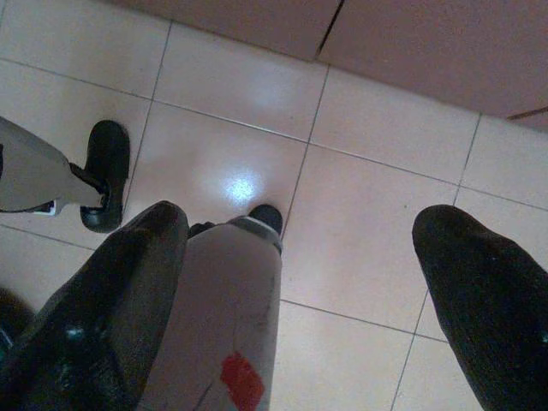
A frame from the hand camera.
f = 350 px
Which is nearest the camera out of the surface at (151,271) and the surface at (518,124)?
the surface at (151,271)
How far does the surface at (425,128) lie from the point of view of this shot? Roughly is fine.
0.61 metres
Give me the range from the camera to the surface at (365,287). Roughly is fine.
0.64 metres
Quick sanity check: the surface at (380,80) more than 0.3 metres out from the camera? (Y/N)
Y
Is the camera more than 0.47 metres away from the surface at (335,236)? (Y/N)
Y
